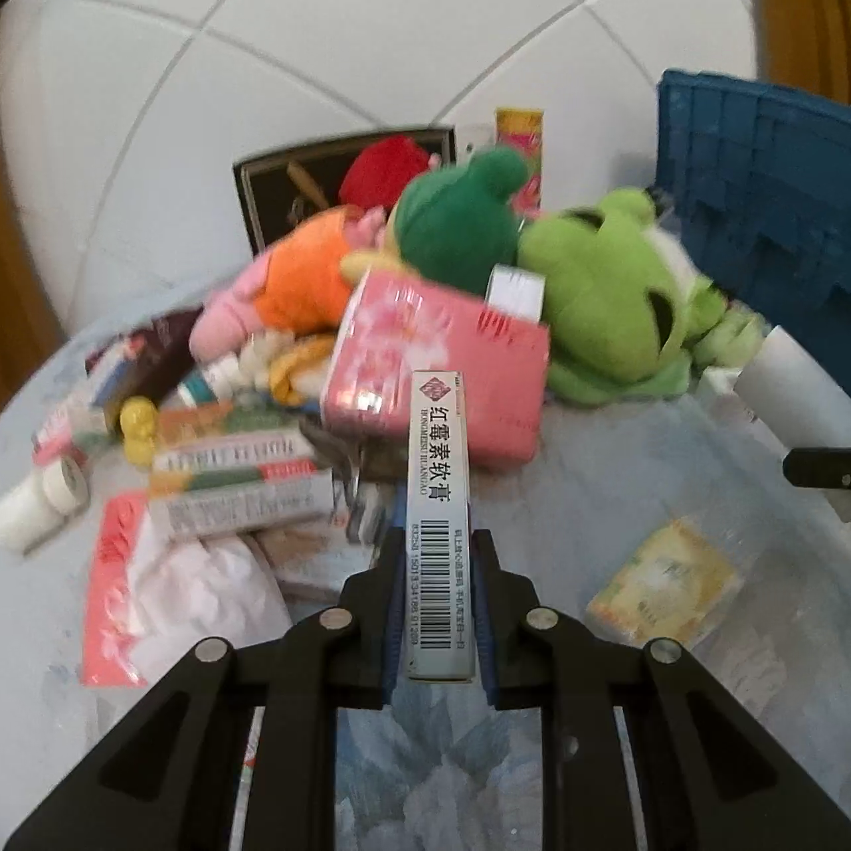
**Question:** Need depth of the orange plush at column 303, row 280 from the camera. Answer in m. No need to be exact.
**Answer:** The camera is 0.28 m from the orange plush at column 303, row 280.

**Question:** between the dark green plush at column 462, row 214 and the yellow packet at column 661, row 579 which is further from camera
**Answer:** I'd go with the dark green plush.

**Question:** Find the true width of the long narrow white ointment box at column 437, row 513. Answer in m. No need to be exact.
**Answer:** Maybe 0.02 m.

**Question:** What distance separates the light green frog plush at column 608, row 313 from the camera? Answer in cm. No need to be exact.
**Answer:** 23 cm or so.

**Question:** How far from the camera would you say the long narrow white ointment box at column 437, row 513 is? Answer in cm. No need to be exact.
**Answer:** I'd say 11 cm.

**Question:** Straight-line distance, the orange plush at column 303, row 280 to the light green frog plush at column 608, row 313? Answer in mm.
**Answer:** Around 220 mm, point to point.

